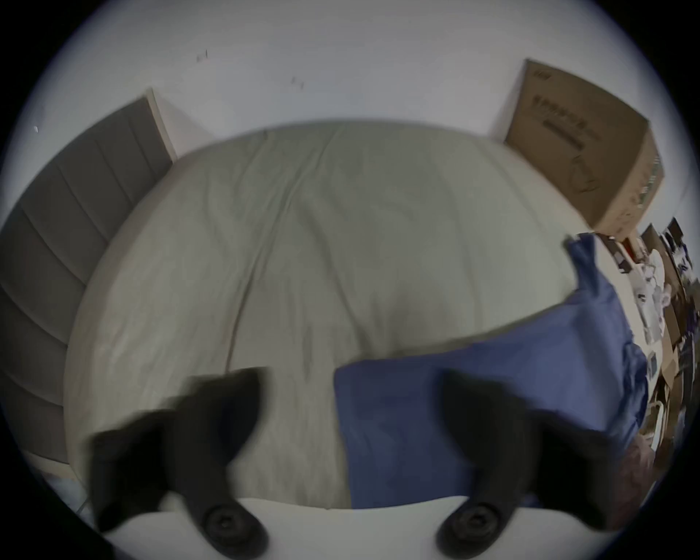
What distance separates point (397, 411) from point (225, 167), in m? 0.590
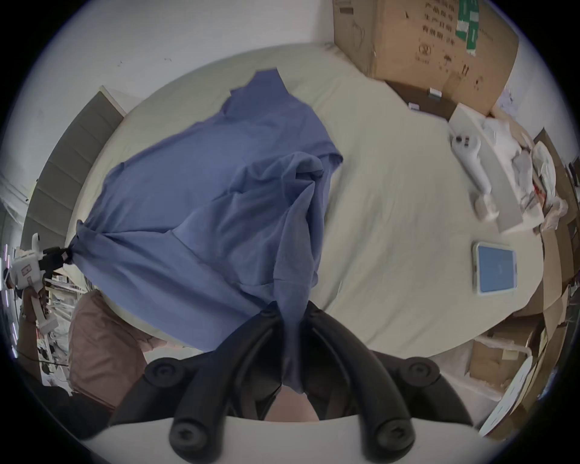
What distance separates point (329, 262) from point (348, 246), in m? 0.027
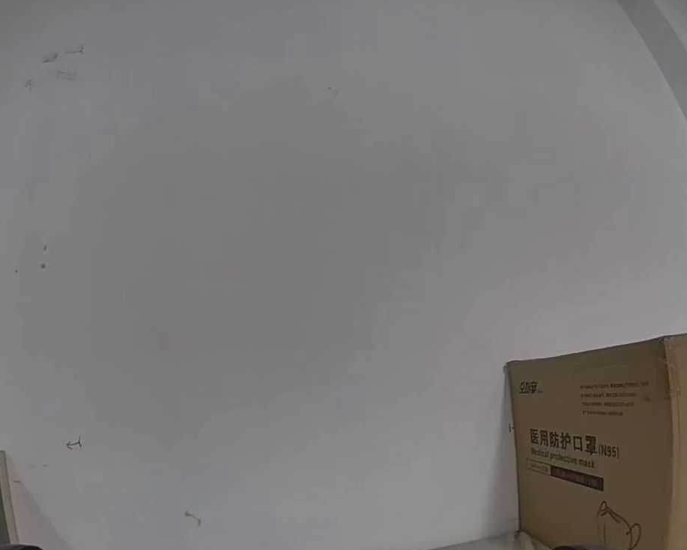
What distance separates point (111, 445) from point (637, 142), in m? 2.205
